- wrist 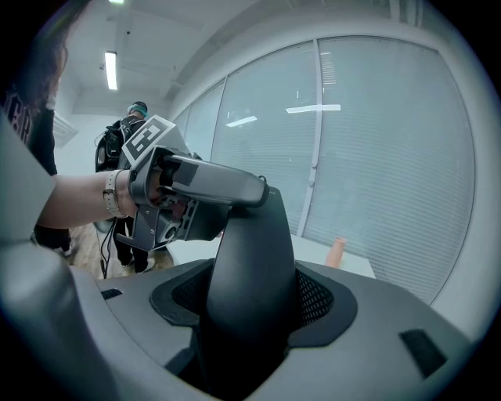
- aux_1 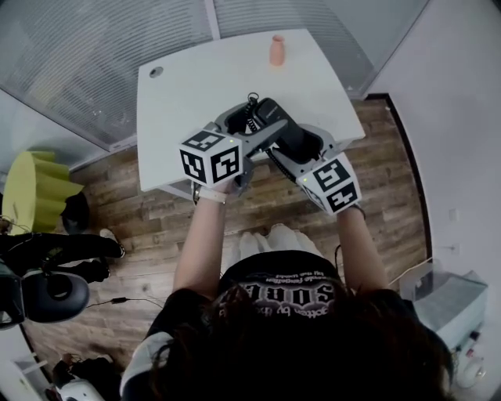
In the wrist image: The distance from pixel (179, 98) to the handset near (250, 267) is 356.3 cm.
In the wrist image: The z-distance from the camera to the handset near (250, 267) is 8.1 cm.
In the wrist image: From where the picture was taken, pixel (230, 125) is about 96.5 cm away.
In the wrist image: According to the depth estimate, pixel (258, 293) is 6.7 cm from the camera.
